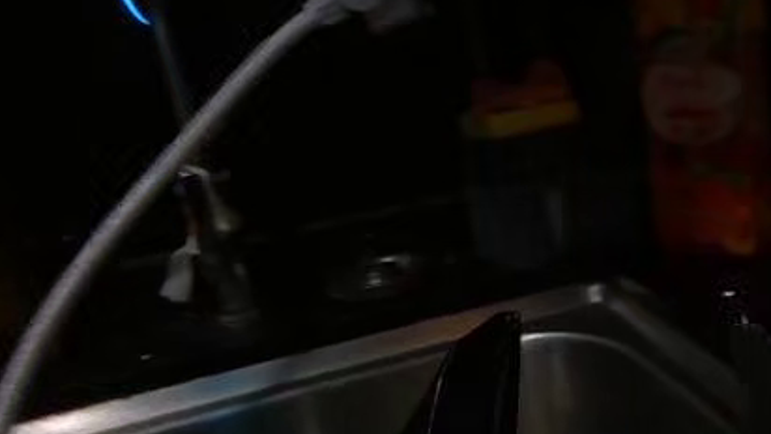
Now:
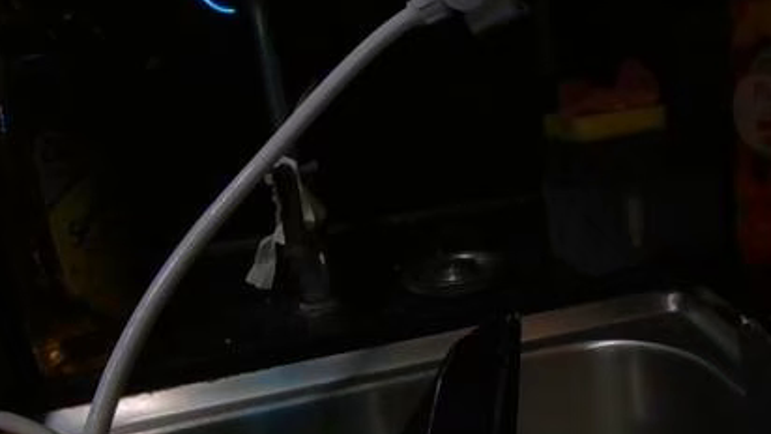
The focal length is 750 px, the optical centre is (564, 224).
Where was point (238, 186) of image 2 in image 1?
[141, 195]
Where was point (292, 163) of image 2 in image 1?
[203, 173]
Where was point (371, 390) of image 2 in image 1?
[299, 396]
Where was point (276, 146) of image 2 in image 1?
[178, 154]
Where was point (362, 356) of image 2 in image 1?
[284, 364]
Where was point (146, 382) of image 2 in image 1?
[55, 403]
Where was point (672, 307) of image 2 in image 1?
[596, 298]
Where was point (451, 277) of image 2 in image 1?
[374, 281]
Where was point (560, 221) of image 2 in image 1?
[481, 220]
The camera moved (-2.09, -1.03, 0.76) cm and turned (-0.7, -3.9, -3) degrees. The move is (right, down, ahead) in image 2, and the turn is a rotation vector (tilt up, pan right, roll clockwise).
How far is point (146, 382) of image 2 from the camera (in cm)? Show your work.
Same point in image 1: (55, 403)
Lens distortion: small
Without the rotation = (55, 403) rotated by (0.7, 3.9, 3) degrees = (120, 362)
Disparity in x = 120 − 146 = -26 px
Pixels from centre = 120 − 564 = -444 px
Depth = (focal length × move right − pixels from centre × move ahead) ÷ disparity = (750 × (-2.09) − (-444) × 0.76) ÷ (-26) = (-1567.5 − (-337.44)) ÷ (-26) = -1230.06 ÷ (-26) = 47.3 cm
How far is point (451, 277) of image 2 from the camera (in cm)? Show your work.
Same point in image 1: (374, 281)
Lens distortion: small
Without the rotation = (374, 281) rotated by (0.7, 3.9, 3) degrees = (425, 262)
Disparity in x = 425 − 451 = -26 px
Pixels from centre = 425 − 564 = -139 px
Depth = (focal length × move right − pixels from centre × move ahead) ÷ disparity = (750 × (-2.09) − (-139) × 0.76) ÷ (-26) = (-1567.5 − (-105.64)) ÷ (-26) = -1461.86 ÷ (-26) = 56.2 cm
